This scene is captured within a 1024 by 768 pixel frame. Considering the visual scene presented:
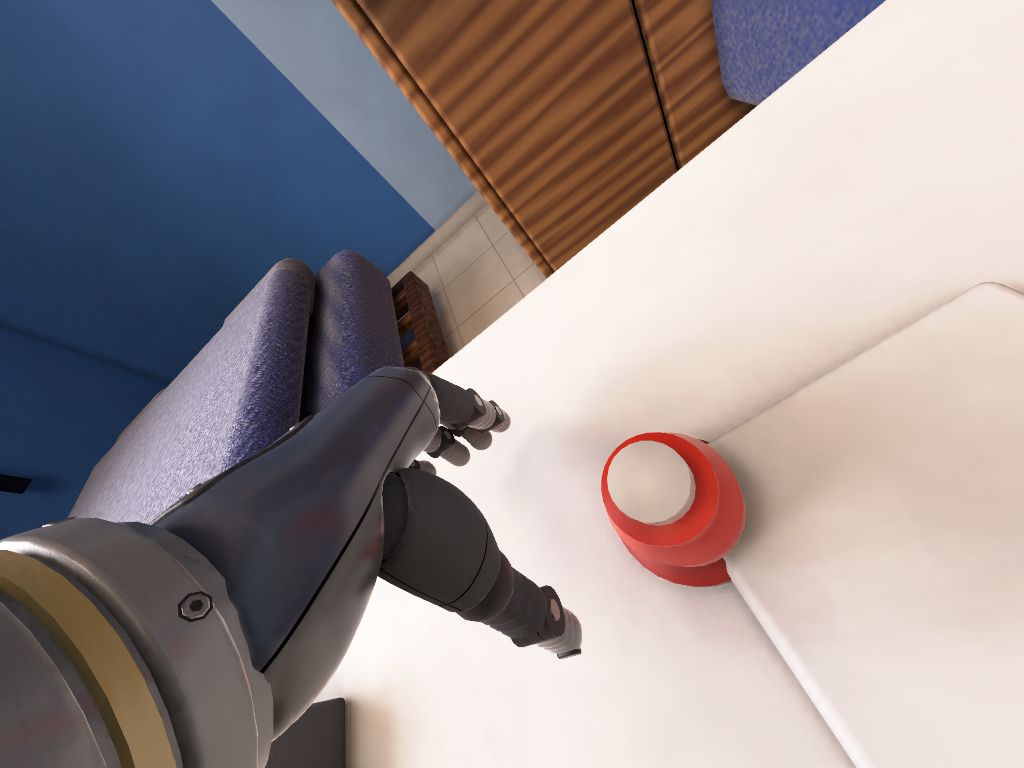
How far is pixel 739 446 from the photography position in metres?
0.177

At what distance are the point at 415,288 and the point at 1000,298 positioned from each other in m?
1.602

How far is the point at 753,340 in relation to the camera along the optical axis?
0.684 feet

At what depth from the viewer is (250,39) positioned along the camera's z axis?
1342 mm

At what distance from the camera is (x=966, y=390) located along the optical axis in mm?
141

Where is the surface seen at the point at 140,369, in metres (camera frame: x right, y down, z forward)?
(-2.114, -0.082, 2.072)

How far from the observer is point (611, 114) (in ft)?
2.536

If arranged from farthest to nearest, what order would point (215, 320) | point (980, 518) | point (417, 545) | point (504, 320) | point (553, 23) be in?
1. point (215, 320)
2. point (553, 23)
3. point (504, 320)
4. point (980, 518)
5. point (417, 545)

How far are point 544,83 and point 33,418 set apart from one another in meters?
2.470

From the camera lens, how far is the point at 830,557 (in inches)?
5.62

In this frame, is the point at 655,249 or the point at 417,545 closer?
the point at 417,545

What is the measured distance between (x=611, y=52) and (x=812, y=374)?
81.2 cm

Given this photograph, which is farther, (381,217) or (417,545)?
(381,217)

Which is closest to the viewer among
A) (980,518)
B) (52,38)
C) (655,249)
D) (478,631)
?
(980,518)

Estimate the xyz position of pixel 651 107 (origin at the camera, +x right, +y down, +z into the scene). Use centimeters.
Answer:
(30.2, -59.8, 78.8)

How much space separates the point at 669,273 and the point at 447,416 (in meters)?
0.196

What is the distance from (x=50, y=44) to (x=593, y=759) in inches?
90.64

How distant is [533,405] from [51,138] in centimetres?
225.1

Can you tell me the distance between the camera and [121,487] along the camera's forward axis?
106.6 centimetres

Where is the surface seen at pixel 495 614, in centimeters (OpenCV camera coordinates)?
(-0.5, 7.2, 11.3)

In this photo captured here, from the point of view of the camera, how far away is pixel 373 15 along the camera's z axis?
0.569 metres

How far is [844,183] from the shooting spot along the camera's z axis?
21.8 cm
